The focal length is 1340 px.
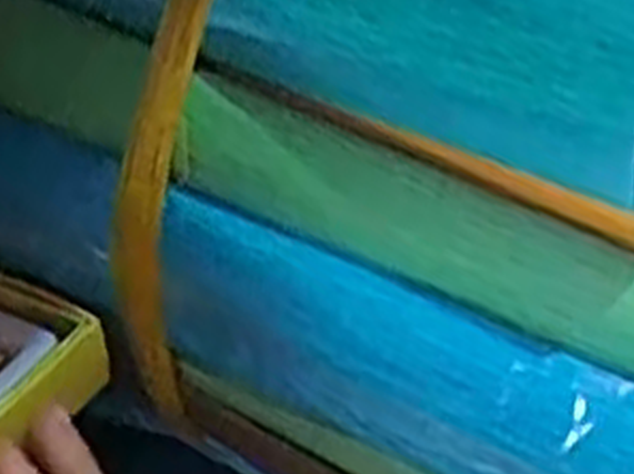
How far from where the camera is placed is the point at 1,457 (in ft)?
1.12

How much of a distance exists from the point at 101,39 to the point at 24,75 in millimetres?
27

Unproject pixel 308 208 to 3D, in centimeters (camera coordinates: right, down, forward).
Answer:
(-0.2, -0.7, 33.5)

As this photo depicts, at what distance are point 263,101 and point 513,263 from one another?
76 millimetres

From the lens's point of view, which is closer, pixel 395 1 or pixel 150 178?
pixel 395 1

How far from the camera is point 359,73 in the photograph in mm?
319

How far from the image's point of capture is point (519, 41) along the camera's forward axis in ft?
0.99

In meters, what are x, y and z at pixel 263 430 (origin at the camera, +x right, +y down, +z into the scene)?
(-0.015, 0.055, 0.387)

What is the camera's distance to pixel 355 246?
0.33 meters

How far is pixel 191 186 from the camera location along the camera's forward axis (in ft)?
1.14

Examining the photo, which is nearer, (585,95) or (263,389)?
(585,95)

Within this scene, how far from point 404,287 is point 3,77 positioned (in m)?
0.13

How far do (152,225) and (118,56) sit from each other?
4.7cm

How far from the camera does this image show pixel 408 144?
32.7 cm

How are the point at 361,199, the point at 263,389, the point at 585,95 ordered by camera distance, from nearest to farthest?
the point at 585,95 → the point at 361,199 → the point at 263,389

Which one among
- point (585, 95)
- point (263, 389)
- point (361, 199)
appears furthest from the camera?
point (263, 389)

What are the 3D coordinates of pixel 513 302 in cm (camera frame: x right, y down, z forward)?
(4.7, 1.5, 31.9)

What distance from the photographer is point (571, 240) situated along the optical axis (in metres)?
0.32

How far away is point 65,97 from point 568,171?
5.70 inches

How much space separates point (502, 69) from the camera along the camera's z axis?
11.85 inches

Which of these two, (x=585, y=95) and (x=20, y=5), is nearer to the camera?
(x=585, y=95)

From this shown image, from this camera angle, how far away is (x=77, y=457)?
354mm

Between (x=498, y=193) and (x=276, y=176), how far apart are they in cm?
5.6
